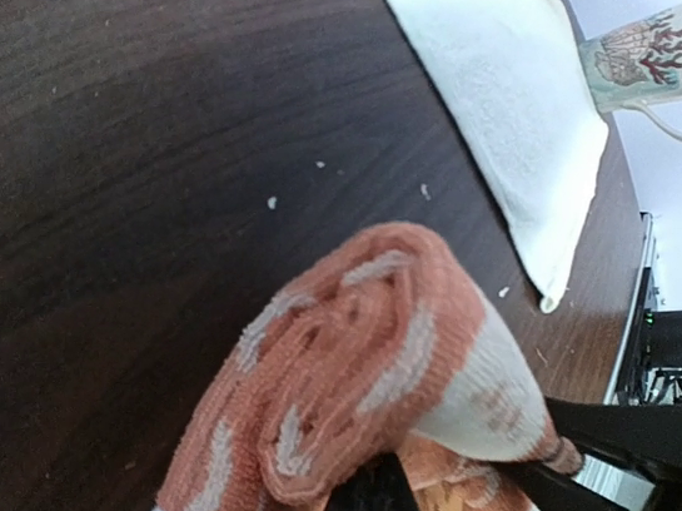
What depth would a depth sensor at the camera report for the spot at pixel (493, 361)? (Unit: cm) Roughly is fine. Number only.
8

Which is closer: the spot at pixel (668, 294), the spot at pixel (526, 241)?
spot at pixel (526, 241)

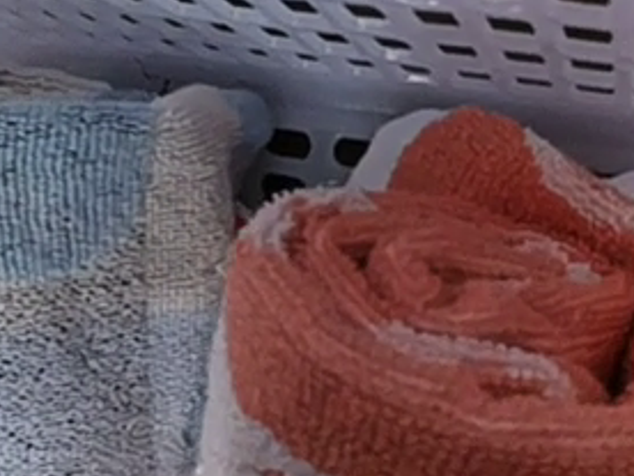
What depth would a depth sensor at the camera report for the spot at pixel (246, 178)? (Unit: cm) Roughly is fine. Number only.
17

Which is closer: the spot at pixel (35, 169), the spot at pixel (288, 431)?
spot at pixel (288, 431)

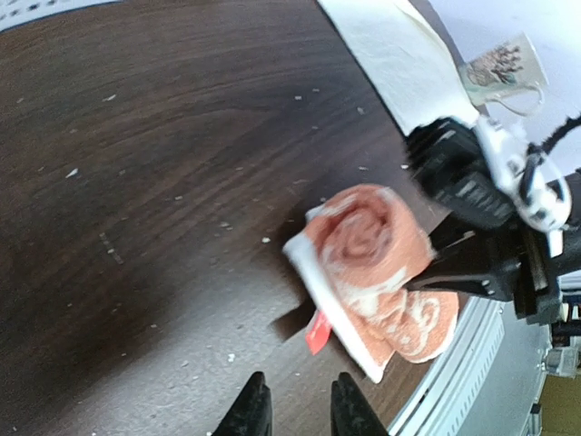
What depth would a depth sensor at the camera report for the spot at pixel (544, 262)? (Unit: cm) Roughly is fine. Number only.
12

Which is closer: the spot at pixel (381, 212), the spot at pixel (359, 384)?
spot at pixel (381, 212)

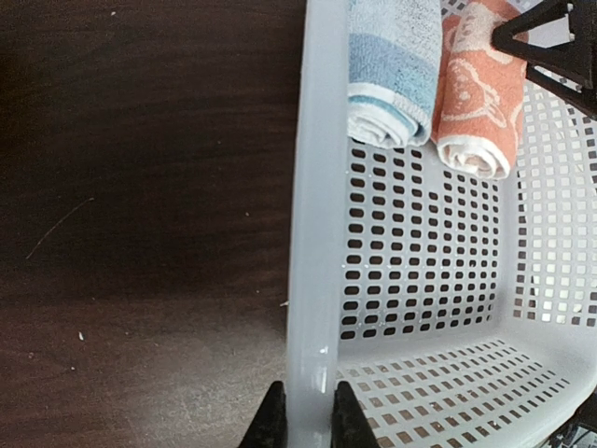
What depth would a depth sensor at the camera report for the spot at pixel (548, 123)? (Unit: cm) Roughly is fine. Number only.
20

Which is closer: the spot at pixel (179, 340), the spot at pixel (334, 260)?
spot at pixel (334, 260)

